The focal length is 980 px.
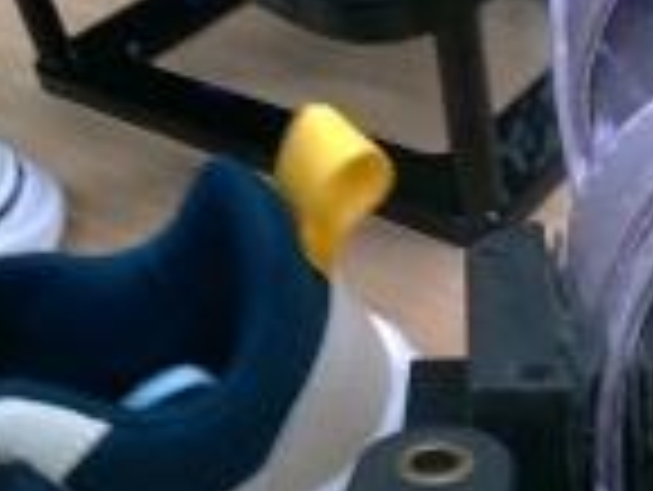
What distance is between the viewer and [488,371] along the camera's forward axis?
0.080 meters

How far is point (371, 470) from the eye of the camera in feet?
0.235

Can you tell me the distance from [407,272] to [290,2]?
10.1 cm

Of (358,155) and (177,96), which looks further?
(177,96)

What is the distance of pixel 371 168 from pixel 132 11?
33.5cm

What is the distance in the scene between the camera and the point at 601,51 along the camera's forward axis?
5.43 inches

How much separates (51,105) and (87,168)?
65mm

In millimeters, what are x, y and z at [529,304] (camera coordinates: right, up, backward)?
(19, -6, -91)

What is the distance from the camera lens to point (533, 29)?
18.11 inches

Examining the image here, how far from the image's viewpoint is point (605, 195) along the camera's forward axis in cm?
10.3

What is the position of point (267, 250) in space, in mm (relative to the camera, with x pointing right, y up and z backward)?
(-11, -1, -212)

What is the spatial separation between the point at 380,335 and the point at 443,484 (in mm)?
185

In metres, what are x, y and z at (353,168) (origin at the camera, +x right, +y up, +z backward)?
(0.007, 0.017, -0.218)

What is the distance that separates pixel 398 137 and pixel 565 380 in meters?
0.339

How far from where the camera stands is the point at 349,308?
237mm

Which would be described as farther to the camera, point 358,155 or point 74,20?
point 74,20

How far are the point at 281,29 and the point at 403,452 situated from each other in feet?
1.475

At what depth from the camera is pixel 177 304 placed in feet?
0.841

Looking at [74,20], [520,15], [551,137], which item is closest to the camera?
[551,137]

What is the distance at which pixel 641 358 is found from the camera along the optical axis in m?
0.082

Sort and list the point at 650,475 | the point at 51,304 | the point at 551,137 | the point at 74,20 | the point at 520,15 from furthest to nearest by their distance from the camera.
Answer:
the point at 74,20, the point at 520,15, the point at 551,137, the point at 51,304, the point at 650,475

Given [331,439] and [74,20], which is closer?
[331,439]

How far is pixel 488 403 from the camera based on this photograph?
7.7 cm
